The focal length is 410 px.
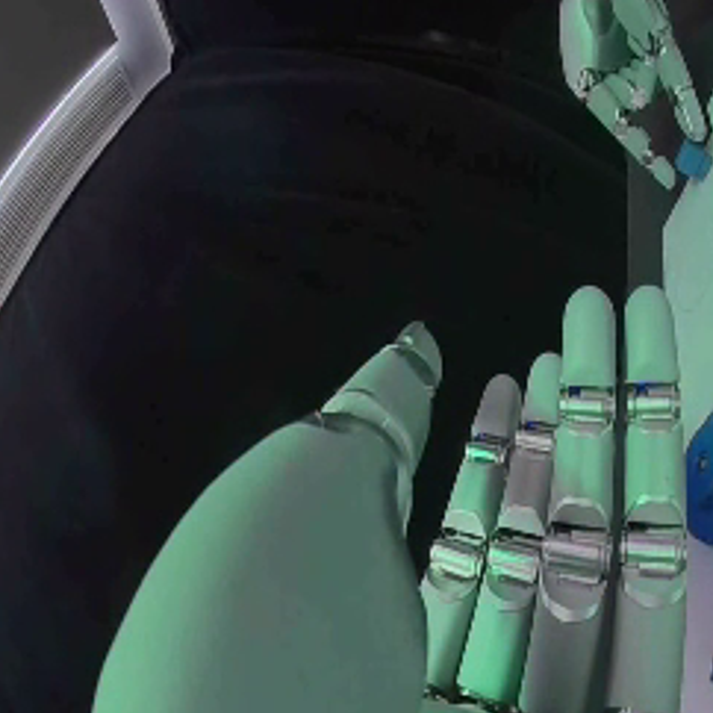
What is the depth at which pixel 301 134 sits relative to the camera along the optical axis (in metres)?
0.943

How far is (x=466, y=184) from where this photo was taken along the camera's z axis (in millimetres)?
795

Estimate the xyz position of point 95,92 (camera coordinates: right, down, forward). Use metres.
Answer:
(-0.862, -0.751, 1.112)

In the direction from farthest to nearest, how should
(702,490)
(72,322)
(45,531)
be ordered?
(72,322) → (45,531) → (702,490)

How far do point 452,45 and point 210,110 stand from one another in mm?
698

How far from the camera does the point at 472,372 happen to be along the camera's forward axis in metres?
0.630

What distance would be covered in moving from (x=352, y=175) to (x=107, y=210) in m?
0.683

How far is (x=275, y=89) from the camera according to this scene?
1059 mm

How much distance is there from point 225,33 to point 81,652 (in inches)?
61.06

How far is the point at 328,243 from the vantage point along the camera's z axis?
0.780 m

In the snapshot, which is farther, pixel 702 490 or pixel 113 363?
pixel 113 363

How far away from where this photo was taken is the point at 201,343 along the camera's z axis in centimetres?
73.2

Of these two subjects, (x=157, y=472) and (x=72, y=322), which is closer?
(x=157, y=472)

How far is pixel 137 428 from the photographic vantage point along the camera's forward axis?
68.0 cm

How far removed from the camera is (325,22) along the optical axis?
117.9cm

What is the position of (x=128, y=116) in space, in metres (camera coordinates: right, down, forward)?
(-0.783, -0.702, 1.210)

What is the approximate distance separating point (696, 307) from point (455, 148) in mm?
705

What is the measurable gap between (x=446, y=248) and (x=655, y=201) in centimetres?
41.8

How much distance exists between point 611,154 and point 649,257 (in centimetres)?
62.4

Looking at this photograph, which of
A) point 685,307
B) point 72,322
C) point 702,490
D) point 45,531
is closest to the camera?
point 702,490

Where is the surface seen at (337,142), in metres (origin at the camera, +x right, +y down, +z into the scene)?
(-0.046, -0.403, 0.906)

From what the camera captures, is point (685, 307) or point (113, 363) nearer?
point (685, 307)

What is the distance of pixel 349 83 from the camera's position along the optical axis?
39.71 inches
